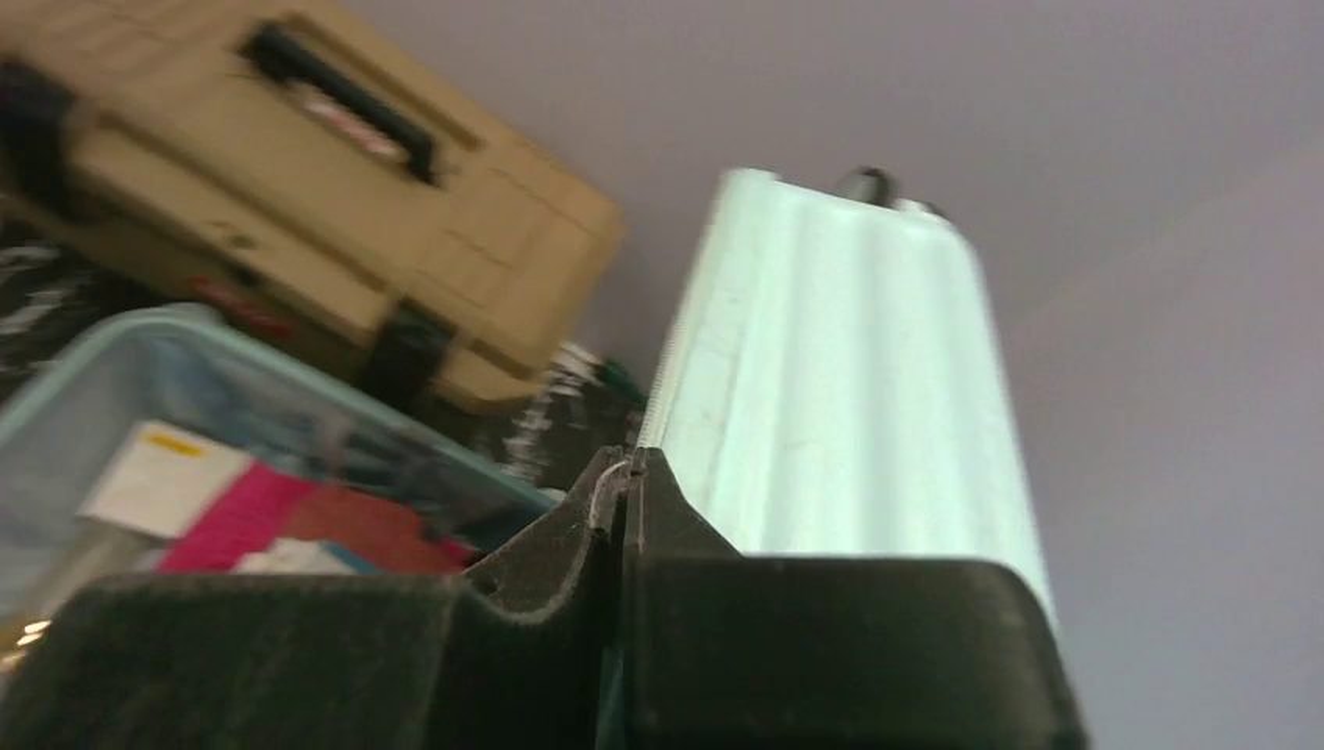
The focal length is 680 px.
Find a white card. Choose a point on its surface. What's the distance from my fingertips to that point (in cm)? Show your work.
Where the fingertips would meet: at (627, 462), depth: about 14.9 cm
White card: at (172, 469), depth: about 49.9 cm
Ahead = object depth - fingertip depth = 49.9 - 14.9 = 35.0 cm
Right of the fingertips: about -35.8 cm
Down from the fingertips: about 4.8 cm
Distance = sqrt(ahead^2 + right^2 + down^2) = sqrt(35.0^2 + (-35.8)^2 + 4.8^2) = 50.3 cm
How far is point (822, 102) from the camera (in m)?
0.539
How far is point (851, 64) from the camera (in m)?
0.515
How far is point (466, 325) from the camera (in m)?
0.477
